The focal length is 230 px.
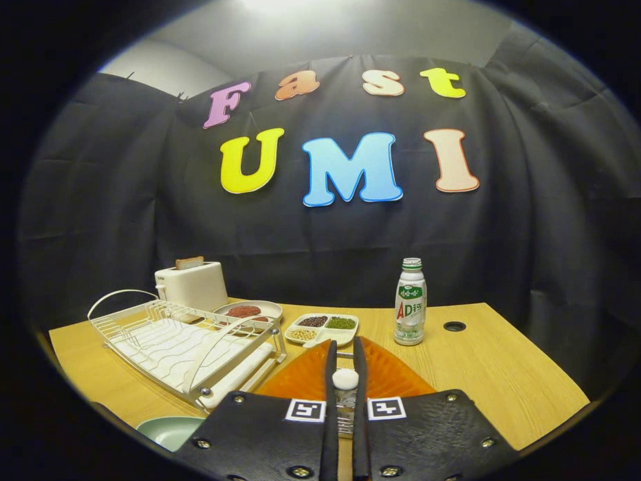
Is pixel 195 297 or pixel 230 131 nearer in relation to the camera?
pixel 195 297

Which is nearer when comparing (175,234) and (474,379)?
(474,379)

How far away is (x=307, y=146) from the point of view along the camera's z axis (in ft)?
2.559

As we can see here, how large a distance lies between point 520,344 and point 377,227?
22.85 inches

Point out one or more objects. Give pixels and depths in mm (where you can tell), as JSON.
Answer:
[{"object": "spoon", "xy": [345, 378]}, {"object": "divided dish", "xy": [322, 327], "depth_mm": 474}, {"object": "orange basket", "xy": [393, 376]}, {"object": "dish rack", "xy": [187, 345], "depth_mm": 358}]

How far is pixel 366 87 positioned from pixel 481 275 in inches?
37.88

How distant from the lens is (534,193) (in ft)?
1.645

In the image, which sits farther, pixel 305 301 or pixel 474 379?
pixel 305 301

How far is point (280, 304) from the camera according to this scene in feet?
2.310

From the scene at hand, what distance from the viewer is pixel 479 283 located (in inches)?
24.58

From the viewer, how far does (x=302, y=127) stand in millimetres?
785

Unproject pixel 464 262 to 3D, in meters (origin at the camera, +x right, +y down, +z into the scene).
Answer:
(0.478, 0.080, 0.640)

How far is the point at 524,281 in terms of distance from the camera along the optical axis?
1.738 feet

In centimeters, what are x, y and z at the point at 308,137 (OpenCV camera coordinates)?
(-5.7, -45.1, 77.9)

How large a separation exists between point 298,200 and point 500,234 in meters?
0.734

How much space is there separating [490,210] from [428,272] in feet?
1.113

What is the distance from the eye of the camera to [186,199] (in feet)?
2.948

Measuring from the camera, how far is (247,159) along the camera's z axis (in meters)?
0.838
